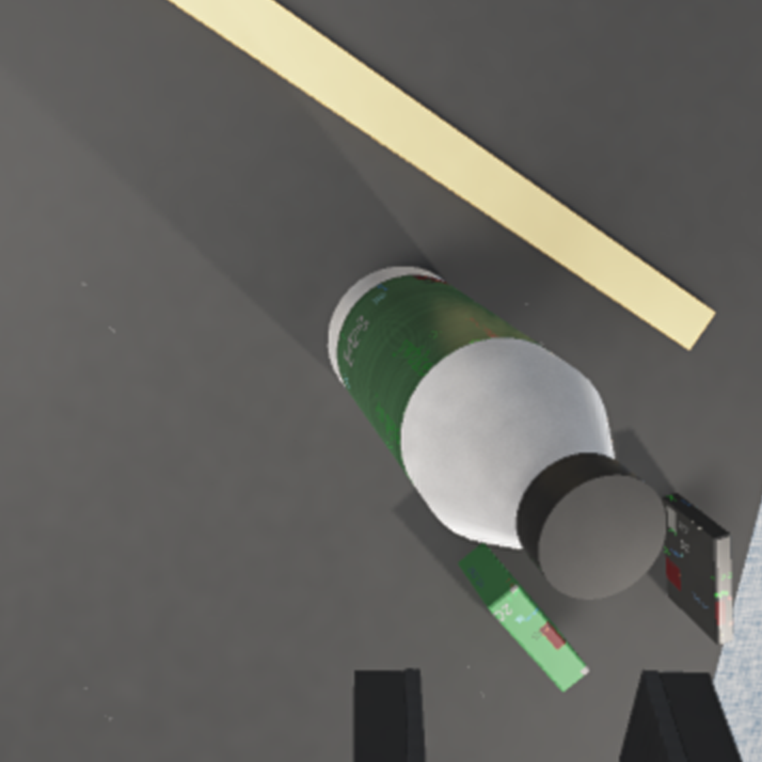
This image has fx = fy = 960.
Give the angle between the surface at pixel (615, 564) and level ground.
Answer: 0°
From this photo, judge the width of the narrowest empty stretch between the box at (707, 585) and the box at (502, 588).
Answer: 55 mm
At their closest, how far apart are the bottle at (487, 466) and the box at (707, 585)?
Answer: 115 mm
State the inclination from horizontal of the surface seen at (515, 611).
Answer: 0°
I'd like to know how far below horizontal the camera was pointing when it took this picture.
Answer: 67°
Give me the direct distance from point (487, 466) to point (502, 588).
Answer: 152 mm
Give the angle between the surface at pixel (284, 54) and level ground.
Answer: 0°
